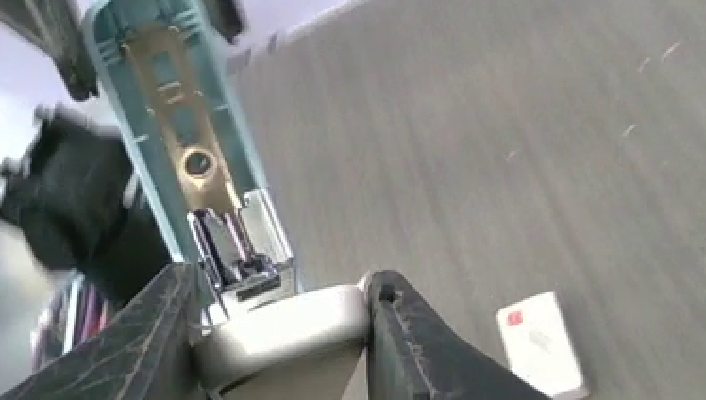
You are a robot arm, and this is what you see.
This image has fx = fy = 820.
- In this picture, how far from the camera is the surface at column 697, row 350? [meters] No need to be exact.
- Approximately 0.40 m.
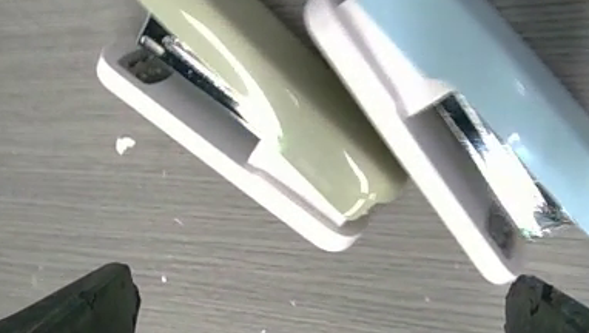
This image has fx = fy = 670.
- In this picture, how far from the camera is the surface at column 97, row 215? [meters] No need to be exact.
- Approximately 0.29 m.
